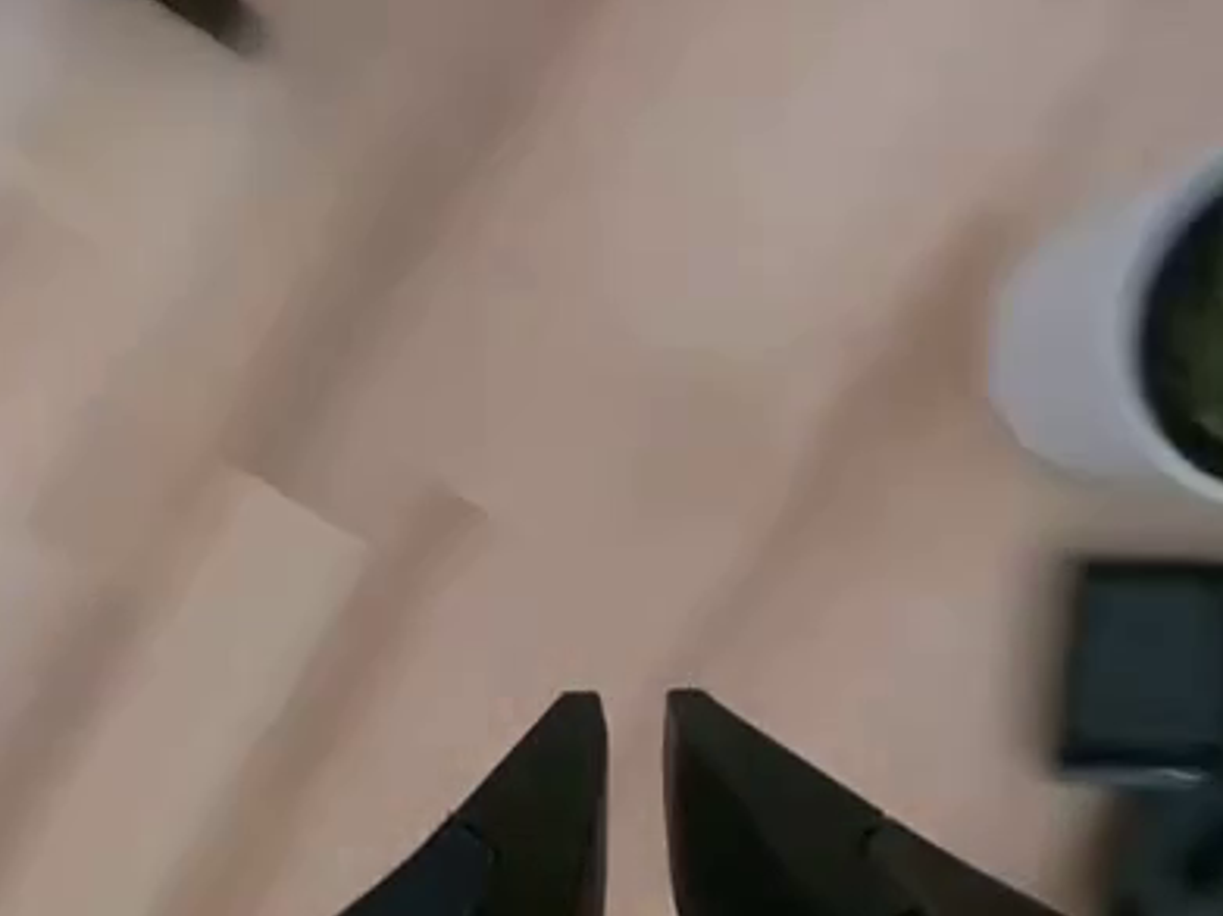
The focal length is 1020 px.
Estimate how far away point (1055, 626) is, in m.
0.281
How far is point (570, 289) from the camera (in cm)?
27.1
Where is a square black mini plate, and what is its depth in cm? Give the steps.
Pixel: (1180, 626)
Edges: (1176, 785), (1188, 564)
Apparent size = sqrt((1188 - 1176)^2 + (785 - 564)^2) = 221 px
True size: about 6.2 cm
Depth = focal length * true size / apparent size = 1020 * 6.2 / 221 = 28.6 cm
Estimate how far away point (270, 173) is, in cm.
27.0
